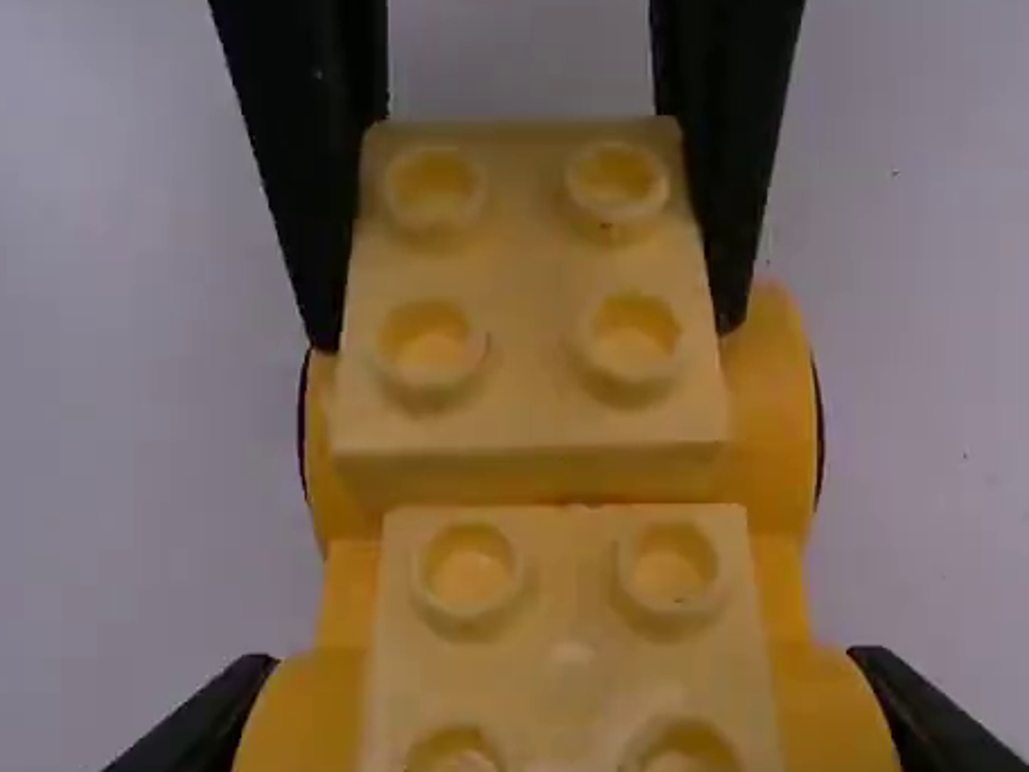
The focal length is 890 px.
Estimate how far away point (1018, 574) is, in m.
0.116
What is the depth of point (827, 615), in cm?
11.2
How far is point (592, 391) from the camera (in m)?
0.073
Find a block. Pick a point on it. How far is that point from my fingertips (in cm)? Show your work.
Where the fingertips would meet: pixel (575, 703), depth ≈ 9.5 cm
Block: pixel (569, 734), depth ≈ 6.5 cm
Ahead = object depth − fingertip depth = 6.5 − 9.5 = -3.0 cm
Right of the fingertips ≈ -0.1 cm
Down from the fingertips ≈ -0.9 cm
Straight-line distance = √(ahead² + right² + down²) = √((-3.0)² + (-0.1)² + (-0.9)²) = 3.1 cm
